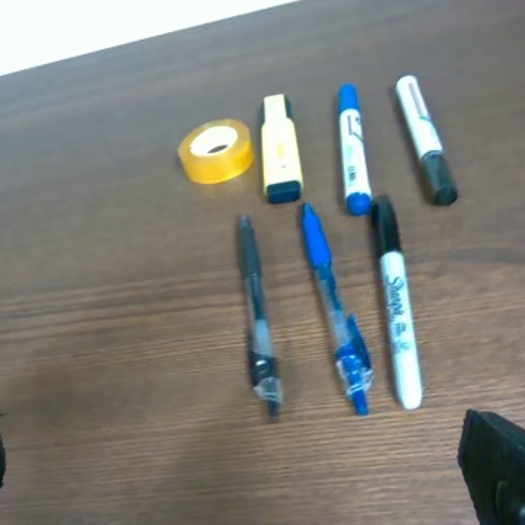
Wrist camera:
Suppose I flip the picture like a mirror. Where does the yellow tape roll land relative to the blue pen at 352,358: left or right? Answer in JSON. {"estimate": "right"}
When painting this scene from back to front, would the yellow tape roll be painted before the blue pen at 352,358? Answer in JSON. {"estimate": "yes"}
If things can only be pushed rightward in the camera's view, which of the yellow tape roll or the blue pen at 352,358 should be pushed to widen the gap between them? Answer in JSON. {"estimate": "the blue pen"}
